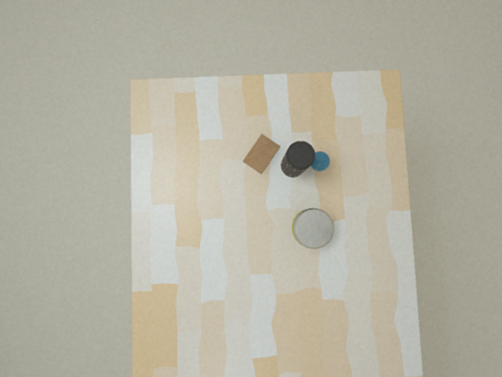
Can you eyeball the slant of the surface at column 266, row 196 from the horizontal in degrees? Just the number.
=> 0
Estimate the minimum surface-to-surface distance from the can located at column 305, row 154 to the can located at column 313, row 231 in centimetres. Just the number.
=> 7.2
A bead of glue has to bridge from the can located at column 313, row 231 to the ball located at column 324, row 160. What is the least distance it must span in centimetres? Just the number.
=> 7.9
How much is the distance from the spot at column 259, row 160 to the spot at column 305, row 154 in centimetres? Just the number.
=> 14.7
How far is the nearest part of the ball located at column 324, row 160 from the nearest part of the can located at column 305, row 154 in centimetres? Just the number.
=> 0.8
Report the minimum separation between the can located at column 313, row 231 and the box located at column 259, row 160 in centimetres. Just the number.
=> 11.5
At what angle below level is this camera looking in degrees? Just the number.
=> 85
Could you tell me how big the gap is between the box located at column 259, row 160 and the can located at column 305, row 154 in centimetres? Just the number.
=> 1.9
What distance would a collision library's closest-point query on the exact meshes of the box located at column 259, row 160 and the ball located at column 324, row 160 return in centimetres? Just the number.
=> 6.8
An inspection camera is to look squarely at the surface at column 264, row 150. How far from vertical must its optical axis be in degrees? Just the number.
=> 0
